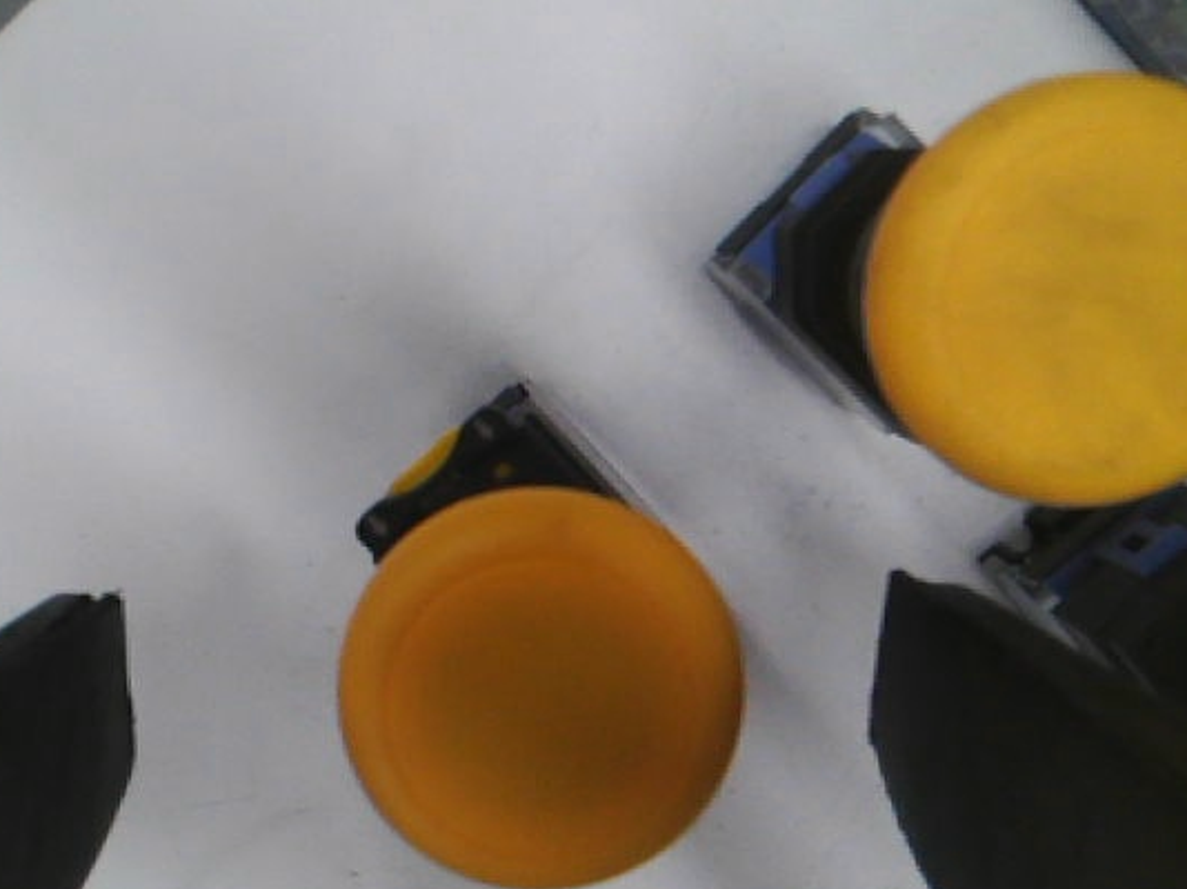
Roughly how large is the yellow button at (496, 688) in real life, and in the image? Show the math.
Physical size ≈ 3.7 cm
Endpoints: (341, 688), (741, 688)
Size in the image = 741 − 341 = 400 px
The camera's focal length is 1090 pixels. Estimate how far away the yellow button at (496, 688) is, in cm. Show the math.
Distance from the camera = focal length × physical size / size in the image = 1090 × 3.7 / 400 = 10.1 cm
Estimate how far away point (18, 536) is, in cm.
17.9
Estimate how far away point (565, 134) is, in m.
0.169
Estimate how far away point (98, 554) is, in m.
0.179
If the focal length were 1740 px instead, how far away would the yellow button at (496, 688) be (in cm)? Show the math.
Distance from the camera = focal length × physical size / size in the image = 1740 × 3.7 / 400 = 16.1 cm
